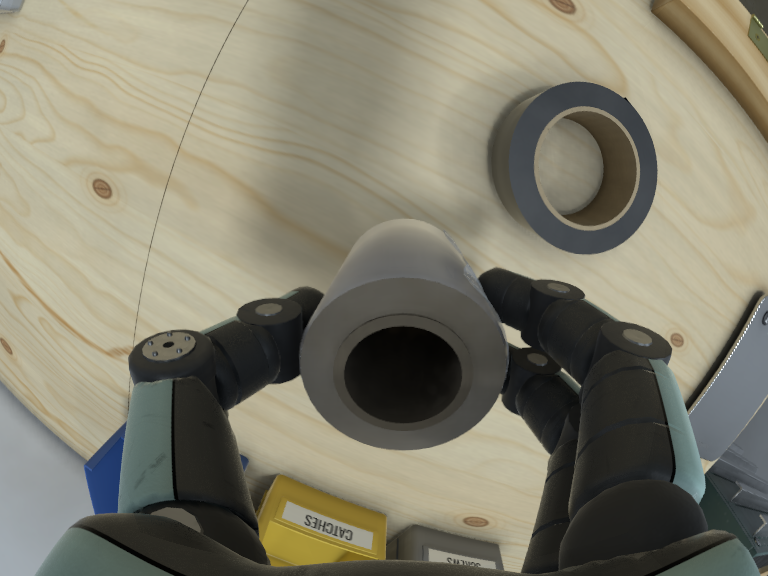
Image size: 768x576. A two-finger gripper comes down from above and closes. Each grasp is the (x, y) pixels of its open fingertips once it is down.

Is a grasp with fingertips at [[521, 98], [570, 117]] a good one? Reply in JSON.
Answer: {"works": false, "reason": "finger_hits_object"}

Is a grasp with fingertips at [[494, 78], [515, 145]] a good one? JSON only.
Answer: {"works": false, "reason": "finger_hits_object"}

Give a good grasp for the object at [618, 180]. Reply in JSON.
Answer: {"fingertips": [[569, 75], [571, 134]]}

